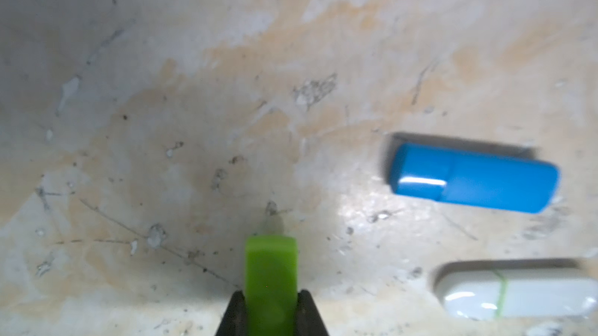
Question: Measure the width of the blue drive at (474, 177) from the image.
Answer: approximately 1.7 cm

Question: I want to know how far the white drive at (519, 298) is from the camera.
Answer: approximately 9.5 cm

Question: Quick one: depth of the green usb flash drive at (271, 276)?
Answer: approximately 7.8 cm

